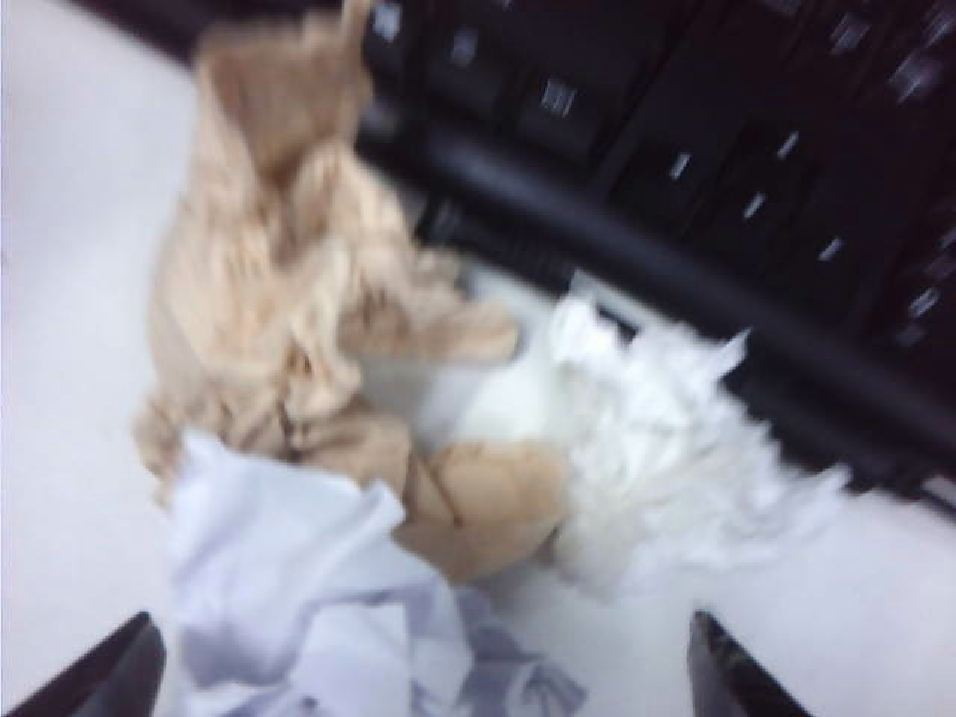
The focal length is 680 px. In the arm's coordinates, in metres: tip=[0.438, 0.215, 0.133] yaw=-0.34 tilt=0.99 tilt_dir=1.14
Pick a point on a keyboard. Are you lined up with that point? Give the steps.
Keyboard: pixel (717, 166)
Spot straight below the gripper: (423, 620)
Error right in the image ≈ 0.062 m
Error up in the image ≈ 0.100 m
Image right, in the arm's axes = (cos(yaw), sin(yaw)) = (cos(-0.34), sin(-0.34)) = (0.943, -0.333)
Image up, in the arm's axes = (-sin(yaw), cos(yaw)) = (0.333, 0.943)
Move = error right × image right + error up × image up = 0.062 × (0.943, -0.333) + 0.100 × (0.333, 0.943) = (0.092, 0.074) m
New position = tip + move = (0.438, 0.215) + (0.092, 0.074) = (0.530, 0.289) m
Length of the move = √(0.092² + 0.074²) = 0.118 m
Lined up (within 0.02 m)? 0.118 ≥ 0.02, so no
